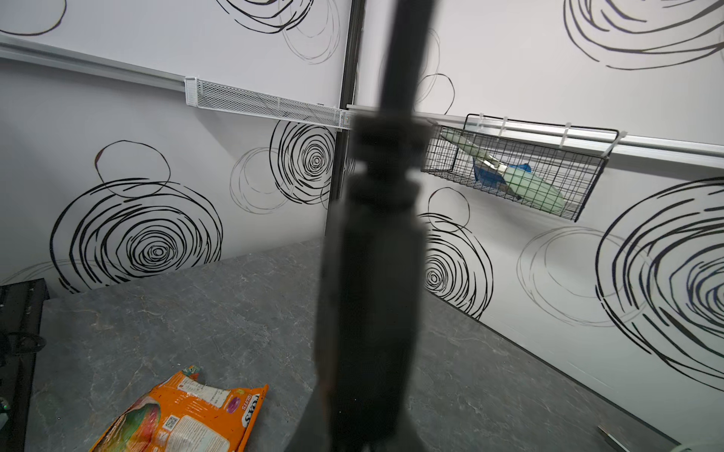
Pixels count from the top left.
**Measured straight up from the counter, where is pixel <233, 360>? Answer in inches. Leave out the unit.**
0.0

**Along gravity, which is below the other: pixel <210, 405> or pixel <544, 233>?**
pixel <210, 405>

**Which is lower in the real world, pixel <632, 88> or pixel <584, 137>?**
pixel <584, 137>

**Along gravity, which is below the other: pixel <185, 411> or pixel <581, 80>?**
pixel <185, 411>

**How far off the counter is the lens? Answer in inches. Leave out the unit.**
14.4

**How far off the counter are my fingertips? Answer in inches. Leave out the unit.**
11.3

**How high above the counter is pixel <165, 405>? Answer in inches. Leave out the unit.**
2.1

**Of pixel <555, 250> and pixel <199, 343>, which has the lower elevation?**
pixel <199, 343>

